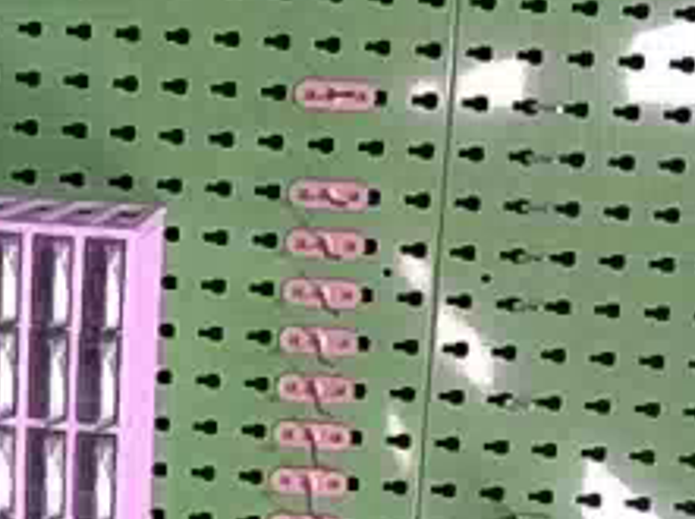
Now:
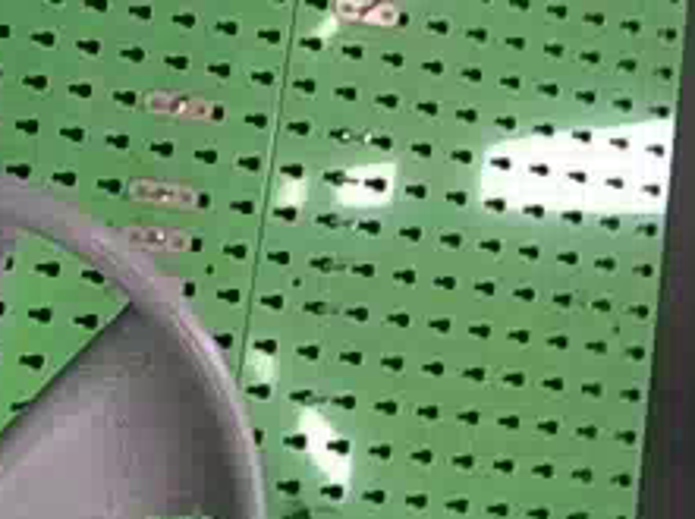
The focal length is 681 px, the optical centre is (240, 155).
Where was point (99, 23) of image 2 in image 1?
[235, 11]
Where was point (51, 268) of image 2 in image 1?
[216, 283]
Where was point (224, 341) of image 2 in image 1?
[409, 346]
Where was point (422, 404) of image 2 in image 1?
[641, 401]
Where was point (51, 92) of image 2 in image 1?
[193, 95]
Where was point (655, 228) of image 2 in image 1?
out of view
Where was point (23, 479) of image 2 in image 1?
out of view
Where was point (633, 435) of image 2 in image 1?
out of view
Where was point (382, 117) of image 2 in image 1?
[576, 81]
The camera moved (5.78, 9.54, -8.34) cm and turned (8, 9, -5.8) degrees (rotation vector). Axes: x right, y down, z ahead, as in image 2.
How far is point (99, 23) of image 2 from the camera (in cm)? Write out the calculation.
In image 1: (235, 11)
Lens distortion: small
Without the rotation = (235, 11) rotated by (-8, -9, 5.8) degrees = (138, 102)
Shift in y = 102 - 23 = 79 px
Pixels from centre = 102 - 155 = -53 px
Depth = (focal length × move down - pixels from centre × move ahead) / shift = (681 × 9.54 - (-53) × (-8.34)) / 79 = (6496.74 - 442.02) / 79 = 6054.72 / 79 = 76.6 cm
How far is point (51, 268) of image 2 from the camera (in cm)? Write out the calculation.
In image 1: (216, 283)
Lens distortion: small
Without the rotation = (216, 283) rotated by (-8, -9, 5.8) degrees = (86, 380)
Shift in y = 380 - 268 = 112 px
Pixels from centre = 380 - 155 = 225 px
Depth = (focal length × move down - pixels from centre × move ahead) / shift = (681 × 9.54 - 225 × (-8.34)) / 112 = (6496.74 - (-1876.5)) / 112 = 8373.24 / 112 = 74.8 cm
